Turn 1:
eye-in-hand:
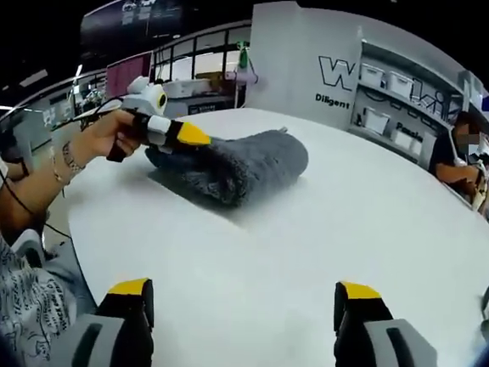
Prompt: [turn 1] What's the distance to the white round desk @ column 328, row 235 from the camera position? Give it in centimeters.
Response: 21 centimetres.

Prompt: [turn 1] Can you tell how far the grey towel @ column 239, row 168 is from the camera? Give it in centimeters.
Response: 21 centimetres.

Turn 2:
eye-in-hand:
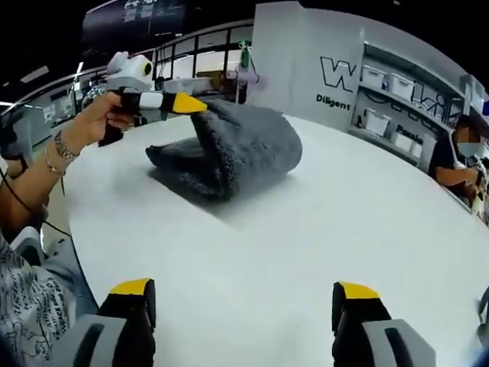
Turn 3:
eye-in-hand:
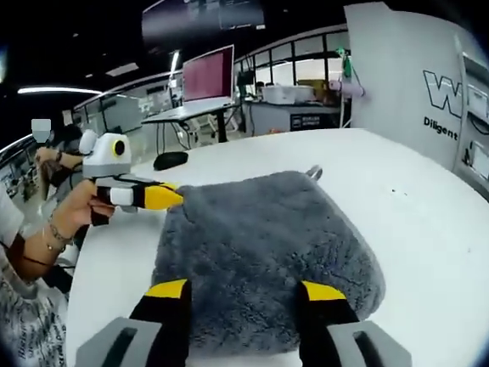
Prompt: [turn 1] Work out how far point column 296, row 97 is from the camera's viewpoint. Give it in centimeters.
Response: 241 centimetres.

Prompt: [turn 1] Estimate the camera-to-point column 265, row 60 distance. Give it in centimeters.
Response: 238 centimetres.

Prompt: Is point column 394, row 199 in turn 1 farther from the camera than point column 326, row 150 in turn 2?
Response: No.

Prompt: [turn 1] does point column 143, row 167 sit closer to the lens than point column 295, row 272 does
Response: No.

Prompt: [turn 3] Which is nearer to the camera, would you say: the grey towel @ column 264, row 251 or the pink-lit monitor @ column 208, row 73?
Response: The grey towel.

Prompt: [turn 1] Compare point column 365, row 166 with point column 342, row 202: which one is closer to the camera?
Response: Point column 342, row 202.

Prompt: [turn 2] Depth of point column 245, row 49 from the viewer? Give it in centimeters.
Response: 226 centimetres.

